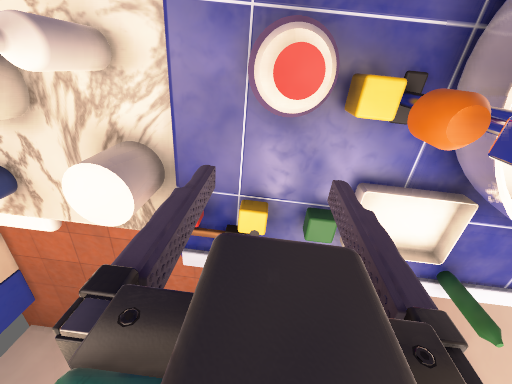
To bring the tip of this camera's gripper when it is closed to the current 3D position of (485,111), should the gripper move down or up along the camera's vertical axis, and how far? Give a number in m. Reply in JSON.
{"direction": "up", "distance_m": 0.046}

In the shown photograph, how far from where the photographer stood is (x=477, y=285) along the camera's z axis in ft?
1.584

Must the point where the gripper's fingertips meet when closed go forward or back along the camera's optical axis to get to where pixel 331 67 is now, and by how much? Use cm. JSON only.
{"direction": "forward", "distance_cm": 7.9}

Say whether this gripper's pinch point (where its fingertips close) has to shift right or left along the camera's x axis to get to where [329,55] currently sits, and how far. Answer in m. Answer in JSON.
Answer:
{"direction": "right", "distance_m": 0.064}

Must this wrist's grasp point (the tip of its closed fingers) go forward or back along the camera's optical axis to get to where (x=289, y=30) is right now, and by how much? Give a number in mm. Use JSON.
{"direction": "forward", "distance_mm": 67}

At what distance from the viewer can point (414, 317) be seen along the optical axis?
2.84 inches

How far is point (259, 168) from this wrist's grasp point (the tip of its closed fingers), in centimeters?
23.9

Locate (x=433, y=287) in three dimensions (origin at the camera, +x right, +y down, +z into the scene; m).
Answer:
(0.361, 0.194, 0.482)

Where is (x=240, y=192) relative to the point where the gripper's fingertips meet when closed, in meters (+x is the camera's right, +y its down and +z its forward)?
(-0.040, 0.007, 0.262)

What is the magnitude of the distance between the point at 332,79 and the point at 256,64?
0.084 m

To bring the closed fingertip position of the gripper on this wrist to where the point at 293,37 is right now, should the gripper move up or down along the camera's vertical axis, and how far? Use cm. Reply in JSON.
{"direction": "up", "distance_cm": 14.9}

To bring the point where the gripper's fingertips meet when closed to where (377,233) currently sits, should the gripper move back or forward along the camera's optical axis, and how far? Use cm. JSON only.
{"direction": "back", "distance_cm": 5.8}

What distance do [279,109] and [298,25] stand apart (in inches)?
3.24

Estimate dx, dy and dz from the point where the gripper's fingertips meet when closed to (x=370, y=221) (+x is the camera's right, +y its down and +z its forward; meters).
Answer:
(0.046, 0.021, -0.049)

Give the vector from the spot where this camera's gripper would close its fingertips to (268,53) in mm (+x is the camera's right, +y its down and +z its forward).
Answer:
(1, -137, 77)

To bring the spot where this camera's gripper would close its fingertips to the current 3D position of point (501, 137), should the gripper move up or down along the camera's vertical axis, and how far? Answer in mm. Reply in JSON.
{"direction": "up", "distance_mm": 23}

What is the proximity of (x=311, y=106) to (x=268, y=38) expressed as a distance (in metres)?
0.084

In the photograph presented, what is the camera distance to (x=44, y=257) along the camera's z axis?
6.008 ft

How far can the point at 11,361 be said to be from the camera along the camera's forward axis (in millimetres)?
2010

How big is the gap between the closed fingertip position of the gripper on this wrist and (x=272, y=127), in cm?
22.5
